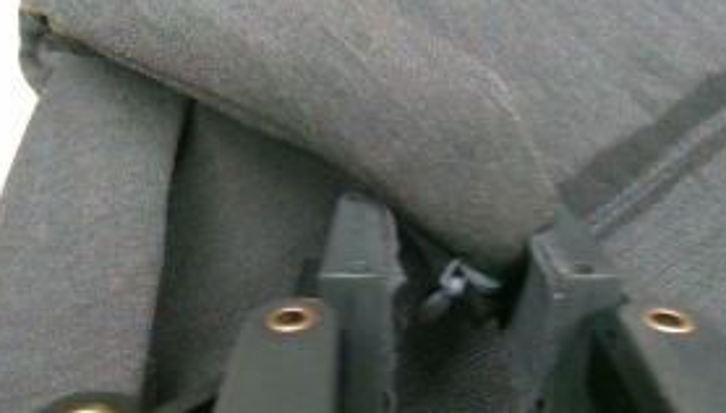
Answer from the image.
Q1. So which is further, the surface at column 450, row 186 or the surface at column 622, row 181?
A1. The surface at column 622, row 181.

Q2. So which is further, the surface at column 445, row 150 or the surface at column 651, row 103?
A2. The surface at column 651, row 103.

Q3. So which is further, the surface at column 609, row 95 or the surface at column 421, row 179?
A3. The surface at column 609, row 95.

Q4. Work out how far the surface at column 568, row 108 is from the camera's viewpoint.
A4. 157 millimetres.

